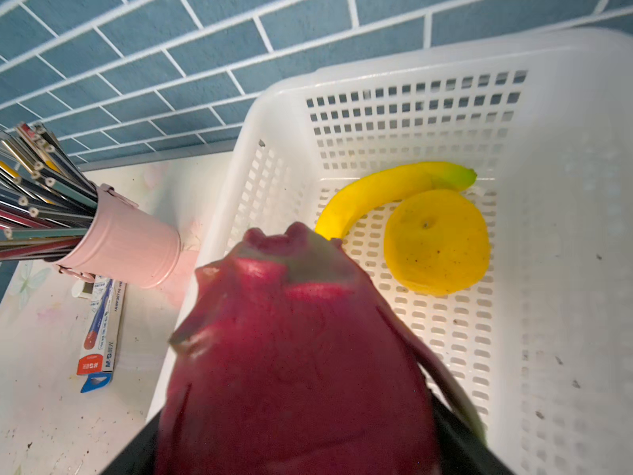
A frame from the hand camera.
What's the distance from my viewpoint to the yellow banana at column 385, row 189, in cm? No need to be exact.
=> It's about 26cm away.
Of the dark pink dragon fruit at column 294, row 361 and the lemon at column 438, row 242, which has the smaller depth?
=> I'd say the dark pink dragon fruit.
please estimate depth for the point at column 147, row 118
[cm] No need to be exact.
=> The depth is 41cm.
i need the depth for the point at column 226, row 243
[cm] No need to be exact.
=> It's about 21cm away.
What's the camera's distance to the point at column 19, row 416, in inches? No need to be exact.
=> It's roughly 14in from the lens.
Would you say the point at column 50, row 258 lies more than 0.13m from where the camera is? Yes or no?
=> yes
